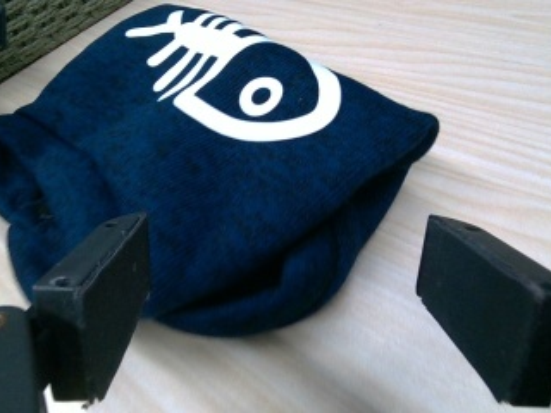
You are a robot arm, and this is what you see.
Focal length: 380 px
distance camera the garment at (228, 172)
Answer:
152 millimeters
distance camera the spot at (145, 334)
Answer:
159 millimeters
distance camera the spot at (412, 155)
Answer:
156 millimeters
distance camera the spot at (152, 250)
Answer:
133 millimeters
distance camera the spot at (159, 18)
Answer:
229 millimeters
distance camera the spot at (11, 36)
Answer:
298 millimeters
